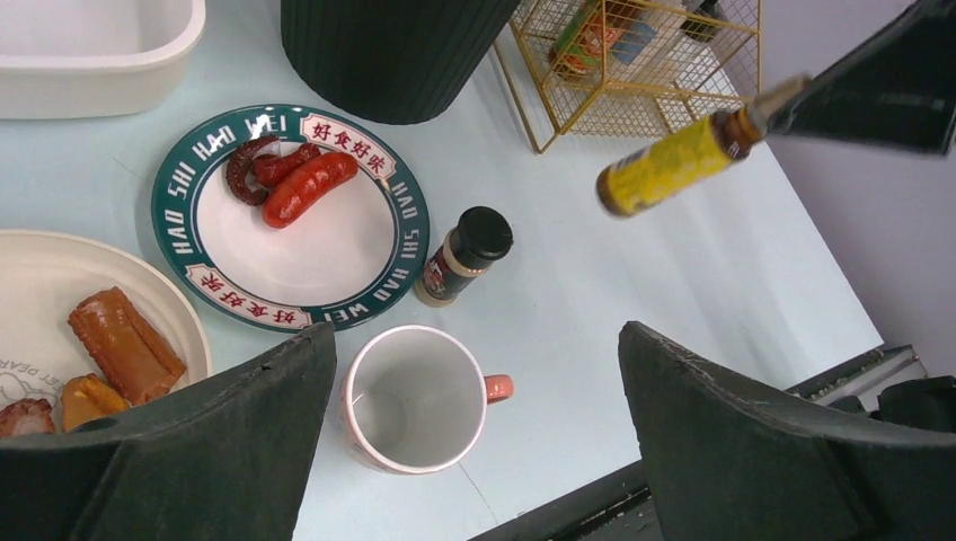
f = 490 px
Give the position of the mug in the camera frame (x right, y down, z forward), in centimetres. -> (-4.2, 8.4, 33.3)
